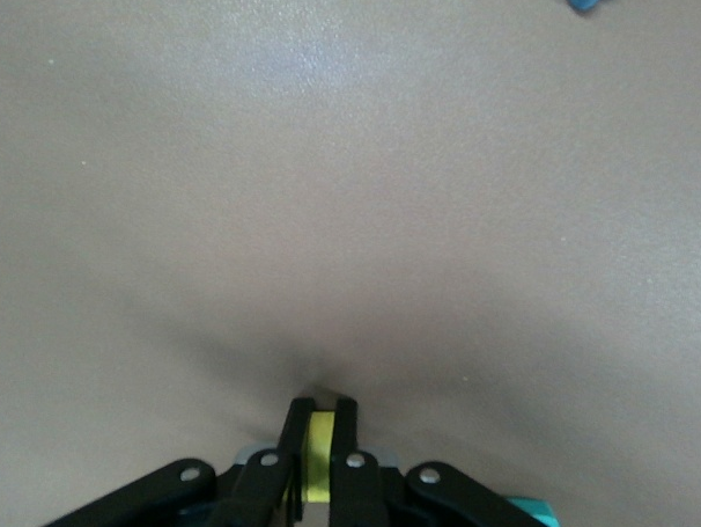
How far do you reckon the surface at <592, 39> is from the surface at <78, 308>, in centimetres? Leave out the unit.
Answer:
19.4
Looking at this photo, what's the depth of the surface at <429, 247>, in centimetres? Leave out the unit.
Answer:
14.9
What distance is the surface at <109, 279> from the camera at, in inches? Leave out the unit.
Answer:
6.2
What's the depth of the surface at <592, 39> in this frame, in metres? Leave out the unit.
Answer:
0.137
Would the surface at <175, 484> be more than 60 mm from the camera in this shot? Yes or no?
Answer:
yes
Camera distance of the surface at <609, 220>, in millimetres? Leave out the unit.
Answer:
144
